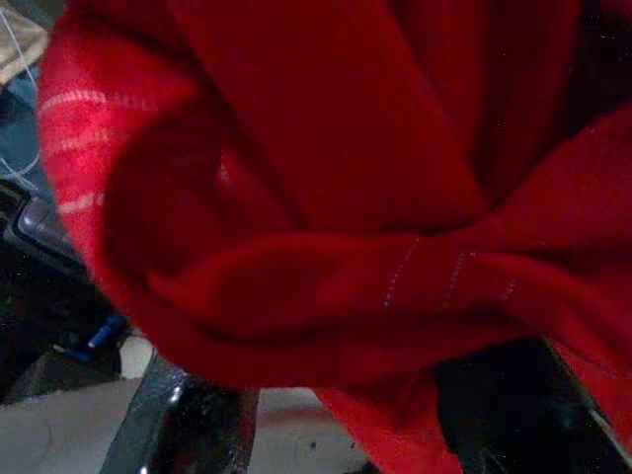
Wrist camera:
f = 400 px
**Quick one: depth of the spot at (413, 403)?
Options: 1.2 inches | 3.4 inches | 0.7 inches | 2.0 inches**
3.4 inches

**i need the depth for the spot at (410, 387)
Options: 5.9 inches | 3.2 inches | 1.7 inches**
3.2 inches

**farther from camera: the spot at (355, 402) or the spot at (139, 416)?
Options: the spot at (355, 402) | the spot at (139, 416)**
the spot at (355, 402)

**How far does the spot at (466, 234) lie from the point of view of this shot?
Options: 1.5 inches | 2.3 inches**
2.3 inches

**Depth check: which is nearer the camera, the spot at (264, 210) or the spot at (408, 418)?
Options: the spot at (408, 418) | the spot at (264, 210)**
the spot at (264, 210)

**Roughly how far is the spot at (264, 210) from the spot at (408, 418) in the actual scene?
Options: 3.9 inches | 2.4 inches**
2.4 inches

